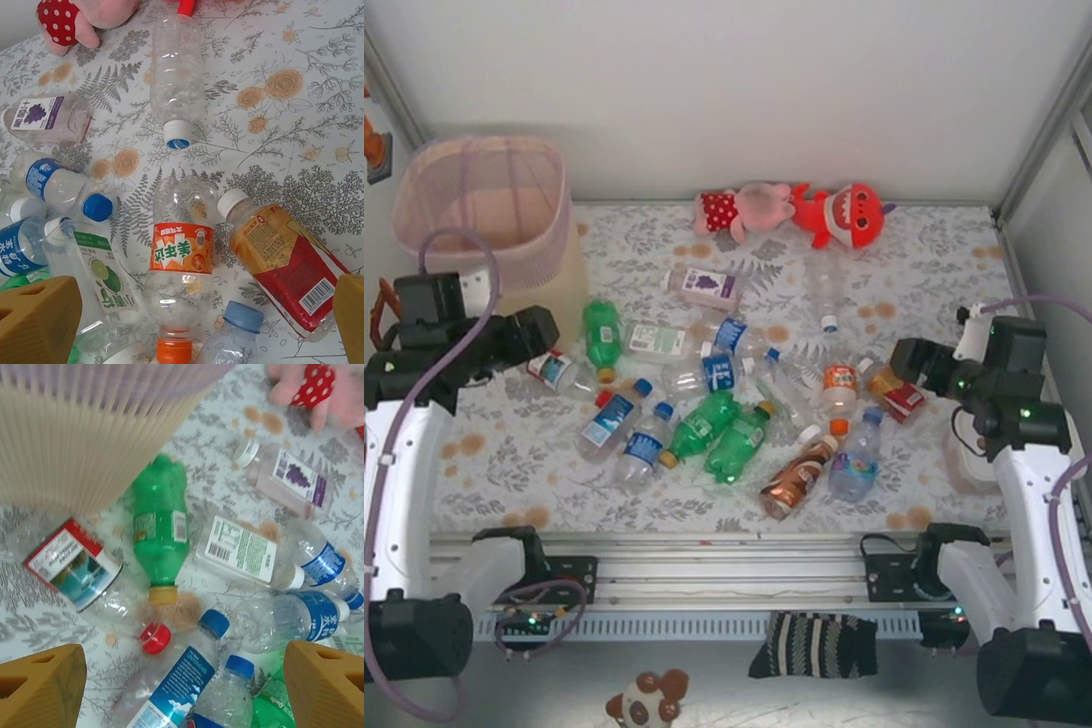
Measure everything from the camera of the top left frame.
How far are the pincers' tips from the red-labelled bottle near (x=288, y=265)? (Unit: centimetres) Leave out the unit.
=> 13.6
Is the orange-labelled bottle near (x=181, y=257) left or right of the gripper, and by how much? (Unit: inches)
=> left by 0.8
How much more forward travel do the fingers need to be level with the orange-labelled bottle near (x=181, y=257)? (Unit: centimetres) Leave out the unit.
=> 12.8
